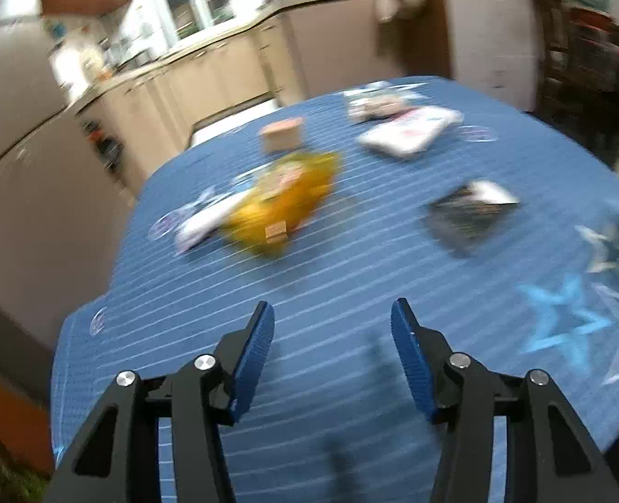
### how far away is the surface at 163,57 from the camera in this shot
About 1.943 m.

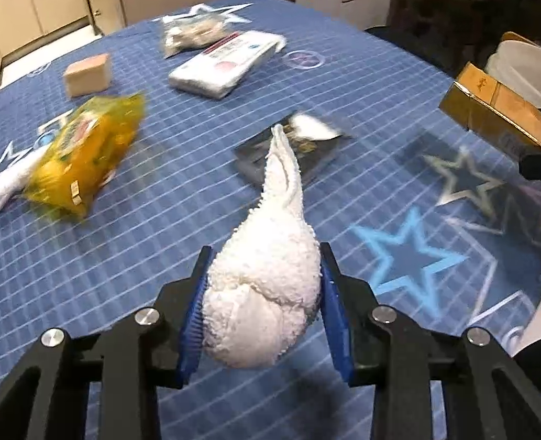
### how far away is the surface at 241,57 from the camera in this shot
About 0.285 m.

